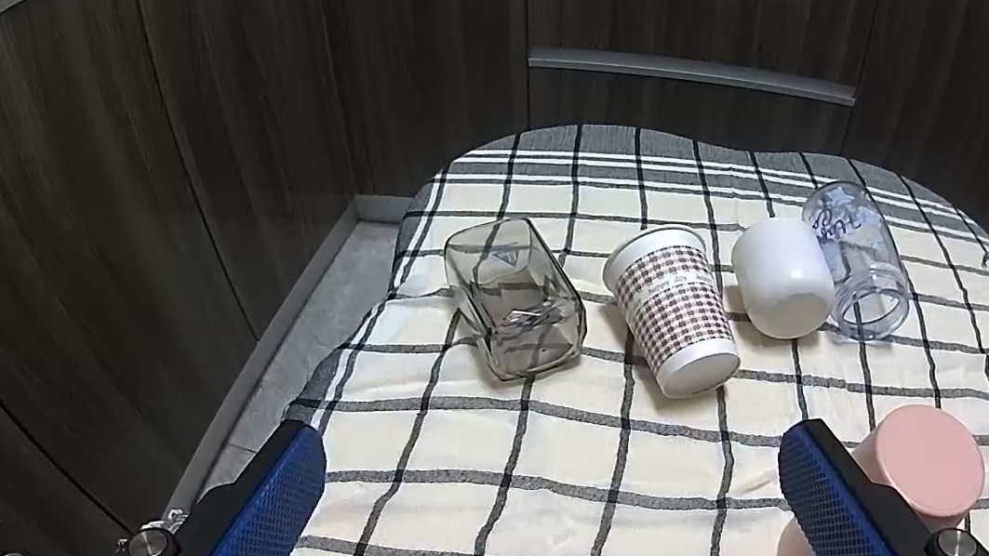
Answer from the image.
From the camera's view, which side of the patterned paper cup at pixel (659, 274) faces away from the pink cup at pixel (922, 450), left or right, so a sideways reach there won't hit the pink cup at pixel (922, 450)? Answer in JSON.

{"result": "left"}

Would the pink cup at pixel (922, 450) need a longer hook than the patterned paper cup at pixel (659, 274) to pull it in to the camera? Answer in JSON.

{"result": "no"}

Would cropping away the right half of the photo leave the white cup at pixel (782, 274) in it? Answer in JSON.

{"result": "no"}

With a horizontal ruler's zero at the left edge of the photo, which has the larger reading, the patterned paper cup at pixel (659, 274) or the pink cup at pixel (922, 450)? Answer in JSON.

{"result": "the pink cup"}

With the least rotation, the arm should get the white cup at pixel (782, 274) off the edge of the image. Should the camera yaw right or left? Answer in JSON.

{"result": "left"}

